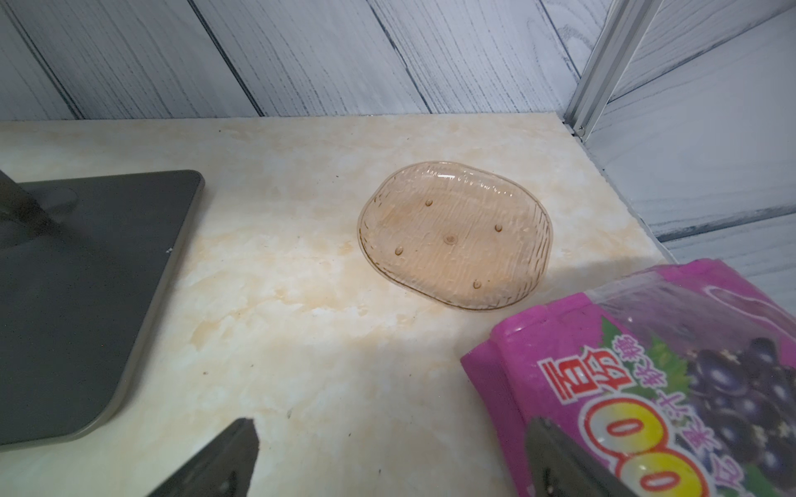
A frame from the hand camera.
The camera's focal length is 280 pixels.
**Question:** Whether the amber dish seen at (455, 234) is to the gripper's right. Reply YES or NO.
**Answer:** YES.

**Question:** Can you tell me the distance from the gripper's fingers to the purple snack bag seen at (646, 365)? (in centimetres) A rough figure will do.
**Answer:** 11 cm.

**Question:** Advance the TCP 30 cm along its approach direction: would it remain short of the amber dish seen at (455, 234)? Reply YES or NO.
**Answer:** NO.

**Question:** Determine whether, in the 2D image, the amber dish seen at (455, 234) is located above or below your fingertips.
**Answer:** Above.

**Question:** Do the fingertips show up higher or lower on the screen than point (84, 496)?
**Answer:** Higher.

